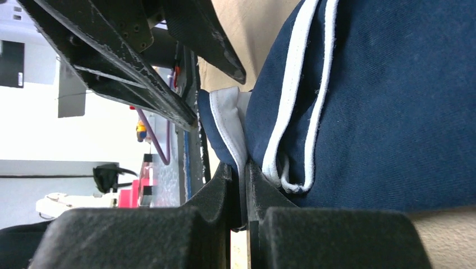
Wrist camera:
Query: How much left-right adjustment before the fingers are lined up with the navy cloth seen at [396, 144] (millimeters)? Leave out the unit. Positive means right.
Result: +52
